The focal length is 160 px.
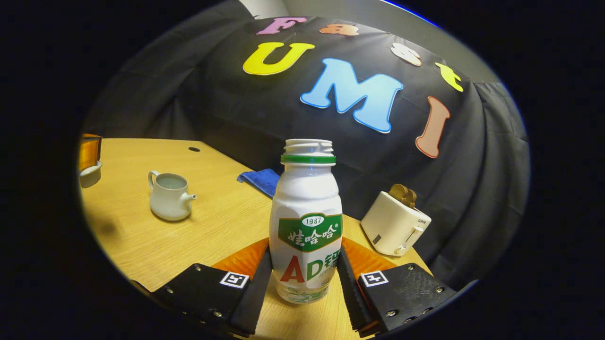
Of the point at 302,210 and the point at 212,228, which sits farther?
the point at 212,228

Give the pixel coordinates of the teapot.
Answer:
(169, 195)

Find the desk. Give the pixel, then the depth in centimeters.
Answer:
(212, 222), 23.2 centimeters

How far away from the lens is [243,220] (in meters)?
0.29

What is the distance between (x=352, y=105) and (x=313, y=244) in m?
0.52

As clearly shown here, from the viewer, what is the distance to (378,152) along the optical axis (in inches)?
18.74

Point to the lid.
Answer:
(90, 174)

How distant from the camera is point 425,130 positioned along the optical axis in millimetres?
423

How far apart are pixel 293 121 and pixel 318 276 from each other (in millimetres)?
512

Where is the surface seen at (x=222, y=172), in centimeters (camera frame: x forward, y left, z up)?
(47.7, 28.4, 0.5)

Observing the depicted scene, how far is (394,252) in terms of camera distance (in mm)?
291

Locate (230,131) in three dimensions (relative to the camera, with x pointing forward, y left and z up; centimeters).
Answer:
(56.6, 30.6, 20.1)

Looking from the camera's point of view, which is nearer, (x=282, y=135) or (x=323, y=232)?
(x=323, y=232)

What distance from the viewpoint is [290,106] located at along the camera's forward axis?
0.50 m

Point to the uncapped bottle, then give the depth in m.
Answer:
(306, 222), 0.085 m

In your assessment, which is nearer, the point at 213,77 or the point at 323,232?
the point at 323,232

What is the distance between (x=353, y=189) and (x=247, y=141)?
45.4cm

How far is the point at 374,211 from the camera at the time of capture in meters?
0.42

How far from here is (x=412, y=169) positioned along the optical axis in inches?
18.16

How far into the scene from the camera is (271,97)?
19.78 inches

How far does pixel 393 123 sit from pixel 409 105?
132 millimetres

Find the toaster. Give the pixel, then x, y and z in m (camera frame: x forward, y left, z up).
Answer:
[396,224], at (0.296, -0.224, -0.138)
